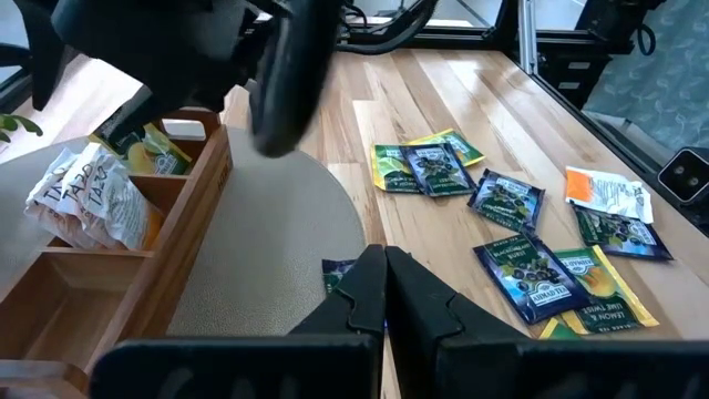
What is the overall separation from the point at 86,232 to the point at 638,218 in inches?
18.16

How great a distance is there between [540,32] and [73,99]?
781mm

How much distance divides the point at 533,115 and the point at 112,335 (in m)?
0.527

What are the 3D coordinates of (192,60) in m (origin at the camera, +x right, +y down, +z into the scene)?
(-0.063, -0.055, 0.136)

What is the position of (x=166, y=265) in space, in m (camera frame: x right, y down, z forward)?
(-0.128, 0.042, 0.239)

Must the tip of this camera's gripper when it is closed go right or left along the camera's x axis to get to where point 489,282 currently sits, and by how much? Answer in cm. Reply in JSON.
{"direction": "right", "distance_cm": 9.6}

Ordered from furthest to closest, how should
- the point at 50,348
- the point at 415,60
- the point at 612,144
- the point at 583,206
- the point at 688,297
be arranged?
the point at 415,60 > the point at 612,144 > the point at 583,206 > the point at 688,297 > the point at 50,348

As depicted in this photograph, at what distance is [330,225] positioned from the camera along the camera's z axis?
321mm

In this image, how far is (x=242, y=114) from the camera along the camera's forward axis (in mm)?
450

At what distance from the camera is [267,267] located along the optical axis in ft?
0.934

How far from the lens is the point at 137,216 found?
0.845 ft

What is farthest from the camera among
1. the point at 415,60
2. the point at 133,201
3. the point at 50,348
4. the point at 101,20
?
the point at 415,60

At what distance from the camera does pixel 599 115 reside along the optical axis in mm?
2233

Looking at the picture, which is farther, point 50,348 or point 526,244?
point 526,244

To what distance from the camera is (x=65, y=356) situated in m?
0.217

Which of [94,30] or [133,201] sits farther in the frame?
[133,201]

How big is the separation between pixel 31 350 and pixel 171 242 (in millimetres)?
100

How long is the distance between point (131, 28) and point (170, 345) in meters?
0.130

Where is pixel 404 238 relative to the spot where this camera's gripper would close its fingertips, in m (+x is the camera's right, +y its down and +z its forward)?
(0.032, 0.012, 0.207)

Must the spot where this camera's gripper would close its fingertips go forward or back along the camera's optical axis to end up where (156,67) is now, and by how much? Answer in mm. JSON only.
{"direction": "forward", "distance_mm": 25}

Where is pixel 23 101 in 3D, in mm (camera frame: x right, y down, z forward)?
(-406, -124, 433)

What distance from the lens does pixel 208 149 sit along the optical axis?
0.314 metres

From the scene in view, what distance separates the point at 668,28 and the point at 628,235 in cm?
219.7

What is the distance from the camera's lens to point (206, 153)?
1.010 ft

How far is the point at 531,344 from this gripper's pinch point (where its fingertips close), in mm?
74

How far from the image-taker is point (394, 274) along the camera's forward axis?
0.280ft

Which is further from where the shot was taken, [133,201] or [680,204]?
[680,204]
